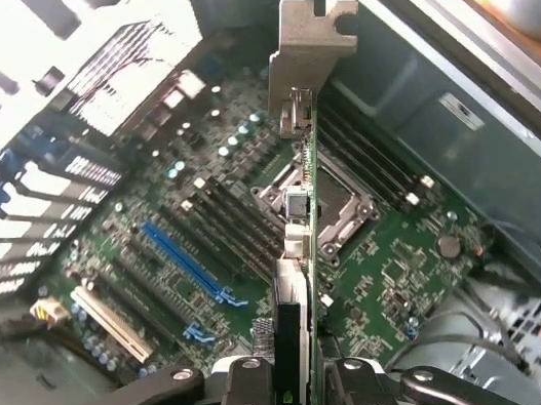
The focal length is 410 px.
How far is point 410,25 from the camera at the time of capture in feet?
0.733

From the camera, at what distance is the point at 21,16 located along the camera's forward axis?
398mm

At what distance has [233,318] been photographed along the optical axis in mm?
354

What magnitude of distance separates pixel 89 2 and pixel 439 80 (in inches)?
12.18

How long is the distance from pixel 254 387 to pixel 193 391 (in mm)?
14

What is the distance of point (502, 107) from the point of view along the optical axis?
21.7 centimetres

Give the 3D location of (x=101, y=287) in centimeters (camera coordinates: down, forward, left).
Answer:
(7.5, 35.6, 15.0)

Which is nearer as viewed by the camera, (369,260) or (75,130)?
(75,130)

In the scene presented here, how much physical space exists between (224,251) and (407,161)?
18.3 centimetres

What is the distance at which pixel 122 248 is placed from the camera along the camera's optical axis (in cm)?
36.2

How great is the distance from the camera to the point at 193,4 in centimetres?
29.2

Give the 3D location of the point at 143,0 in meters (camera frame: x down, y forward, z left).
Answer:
(-0.120, 0.241, 0.076)

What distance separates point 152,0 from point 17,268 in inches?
9.16

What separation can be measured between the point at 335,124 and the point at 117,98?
185mm

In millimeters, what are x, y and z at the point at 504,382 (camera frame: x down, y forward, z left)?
(124, 270, -160)

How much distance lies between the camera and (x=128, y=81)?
0.297 metres

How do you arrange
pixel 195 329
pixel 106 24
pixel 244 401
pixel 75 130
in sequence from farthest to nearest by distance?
pixel 195 329, pixel 75 130, pixel 106 24, pixel 244 401

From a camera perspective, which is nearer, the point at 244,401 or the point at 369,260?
the point at 244,401

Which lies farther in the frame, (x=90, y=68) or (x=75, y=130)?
(x=75, y=130)

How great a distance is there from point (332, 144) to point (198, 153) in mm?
121

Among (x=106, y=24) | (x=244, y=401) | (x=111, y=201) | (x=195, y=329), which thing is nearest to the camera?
(x=244, y=401)

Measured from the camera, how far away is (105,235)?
36.4cm

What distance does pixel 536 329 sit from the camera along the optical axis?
0.329 metres
